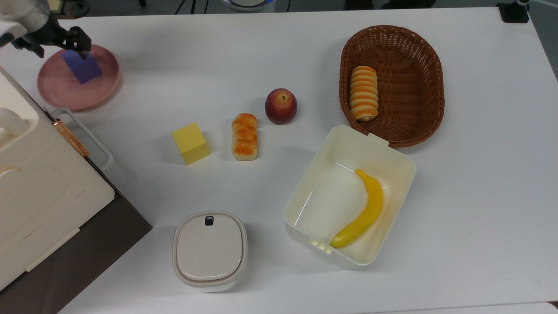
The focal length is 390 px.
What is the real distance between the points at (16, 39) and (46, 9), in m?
0.140
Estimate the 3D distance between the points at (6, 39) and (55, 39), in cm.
11.3
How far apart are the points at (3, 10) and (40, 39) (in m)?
0.107
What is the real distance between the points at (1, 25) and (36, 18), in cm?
5.5
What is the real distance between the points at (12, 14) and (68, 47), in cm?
16.4
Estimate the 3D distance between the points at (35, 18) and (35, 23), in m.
0.012
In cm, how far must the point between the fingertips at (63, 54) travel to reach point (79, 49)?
7.4
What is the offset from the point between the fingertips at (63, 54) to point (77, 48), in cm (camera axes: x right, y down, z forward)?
5.6, 0.1, -4.8
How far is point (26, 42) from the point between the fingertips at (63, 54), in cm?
7.4
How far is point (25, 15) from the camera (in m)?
0.662
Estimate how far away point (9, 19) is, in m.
0.657
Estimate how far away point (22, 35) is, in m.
0.724
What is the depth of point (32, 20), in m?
0.679
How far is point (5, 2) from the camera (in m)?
0.616
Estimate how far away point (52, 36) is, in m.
0.755
